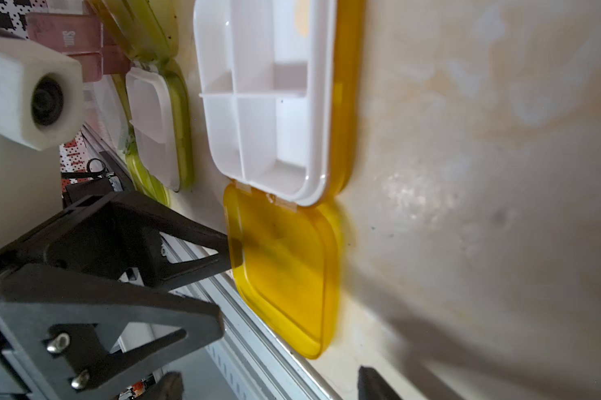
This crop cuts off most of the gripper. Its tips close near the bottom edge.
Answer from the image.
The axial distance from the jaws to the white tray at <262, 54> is 4.3 centimetres.
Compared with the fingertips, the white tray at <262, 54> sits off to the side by 0.2 centimetres left.
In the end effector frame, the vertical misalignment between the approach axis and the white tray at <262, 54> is 9.8 centimetres up.
